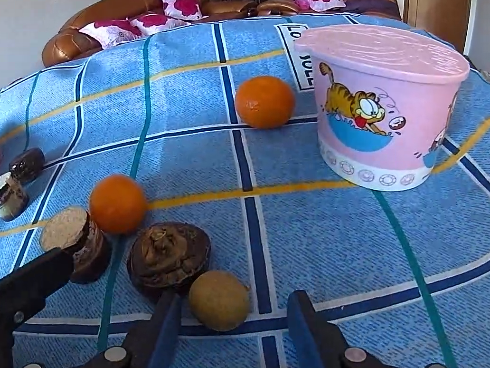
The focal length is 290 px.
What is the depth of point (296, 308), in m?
0.10
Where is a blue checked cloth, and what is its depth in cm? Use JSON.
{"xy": [322, 266], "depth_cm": 13.6}
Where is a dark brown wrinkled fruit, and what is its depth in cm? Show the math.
Position in the image: (168, 255)
Edge pixels: (128, 271), (210, 242)
Size in pixels = √((210 - 128)² + (271 - 242)²) = 87 px
Physical size ≈ 4.1 cm
Distance from the camera = focal length · physical size / size in pixels = 290 · 4.1 / 87 = 13.7 cm
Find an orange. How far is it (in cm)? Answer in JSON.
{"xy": [117, 203], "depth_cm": 15.0}
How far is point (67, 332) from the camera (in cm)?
12.2
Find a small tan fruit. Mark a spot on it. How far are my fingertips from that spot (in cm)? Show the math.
Where the fingertips would meet: pixel (233, 303), depth ≈ 12.9 cm
Small tan fruit: pixel (219, 299), depth ≈ 11.2 cm
Ahead = object depth - fingertip depth = 11.2 - 12.9 = -1.7 cm
Right of the fingertips ≈ -0.6 cm
Down from the fingertips ≈ -0.6 cm
Distance = √(ahead² + right² + down²) = √((-1.7)² + (-0.6)² + (-0.6)²) = 1.9 cm
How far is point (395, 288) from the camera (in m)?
0.12
